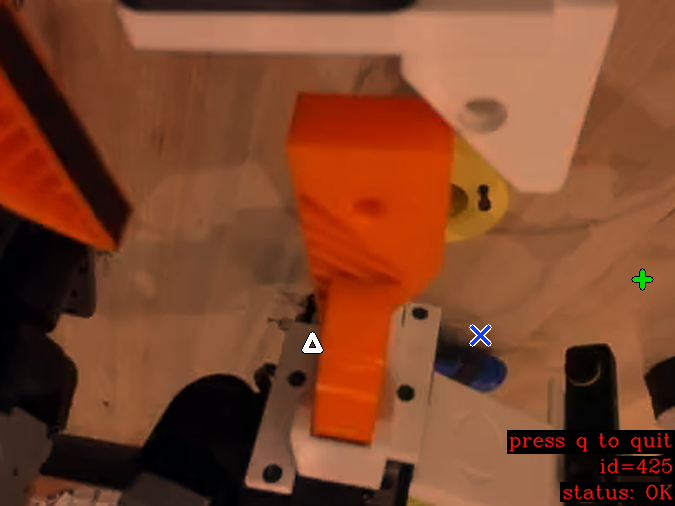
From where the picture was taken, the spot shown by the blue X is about 22.1 in away.
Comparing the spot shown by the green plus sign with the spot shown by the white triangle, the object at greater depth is the spot shown by the green plus sign.
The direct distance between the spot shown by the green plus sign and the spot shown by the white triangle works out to 12.6 in.
